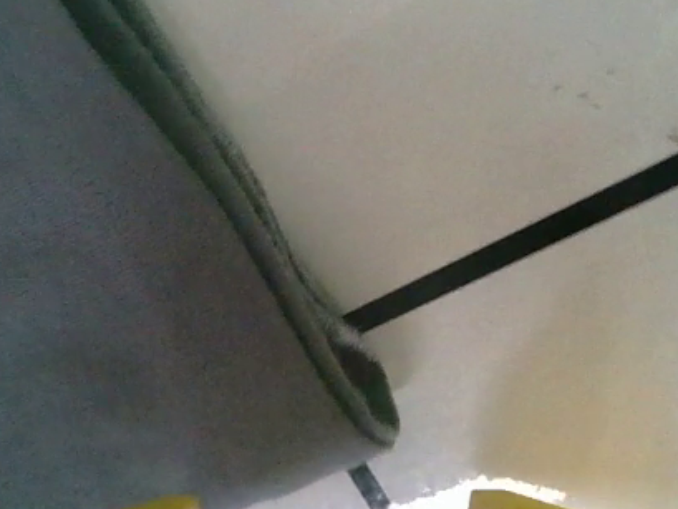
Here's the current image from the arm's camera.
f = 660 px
Q1. Camera distance of pixel (178, 77) in centimetres? Answer in a sentence.
A1. The camera is 9.5 centimeters from pixel (178, 77).

Q2. So how far away from us is pixel (632, 78) in this picture in centimetres? Tell me briefly.
A2. Roughly 8.1 centimeters from the viewpoint.

Q3. How far into the scene is pixel (584, 262), counting from the camera in centimetres? Tell me briefly.
A3. Close to 8.9 centimeters.

Q4. How far is pixel (441, 9) from where the picture was taken in centimetres? Tell me briefly.
A4. 8.5 centimeters from the camera.

Q5. Roughly how far is pixel (647, 335) from pixel (178, 77) in the actual scene in centimetres? Tell me briefly.
A5. approx 7.5 centimeters

